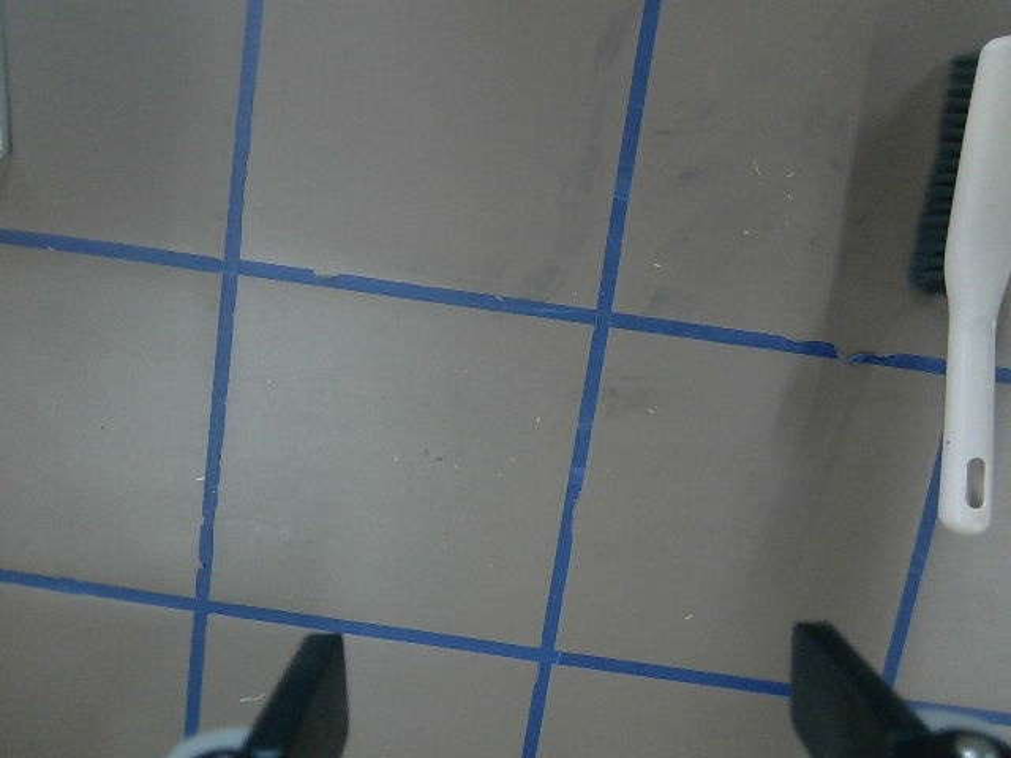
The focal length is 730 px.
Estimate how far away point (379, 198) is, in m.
0.467
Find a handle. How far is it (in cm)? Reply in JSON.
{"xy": [967, 454], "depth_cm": 40.0}
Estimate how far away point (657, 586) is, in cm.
50.3
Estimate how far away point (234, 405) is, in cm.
49.1
